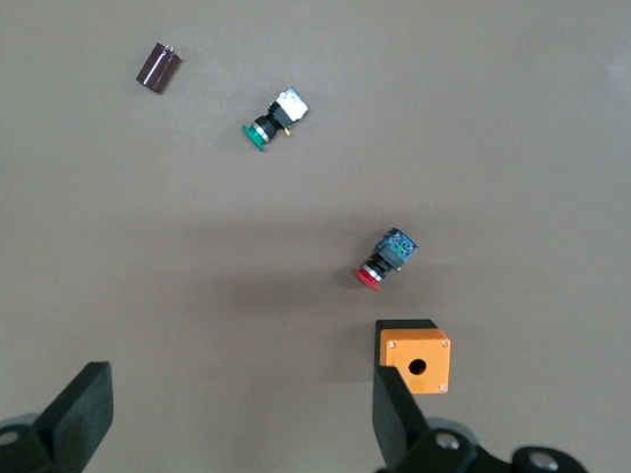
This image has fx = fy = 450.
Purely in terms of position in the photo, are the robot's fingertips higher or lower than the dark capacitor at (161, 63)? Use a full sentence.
In the photo, the robot's fingertips appear lower than the dark capacitor at (161, 63).
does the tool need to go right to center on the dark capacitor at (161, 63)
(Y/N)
N
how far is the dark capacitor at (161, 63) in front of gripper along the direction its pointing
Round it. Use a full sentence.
The approach depth from the fingertips to the dark capacitor at (161, 63) is about 38 cm.
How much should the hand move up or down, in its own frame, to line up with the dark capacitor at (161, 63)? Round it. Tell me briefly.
Move the gripper 19 cm up.
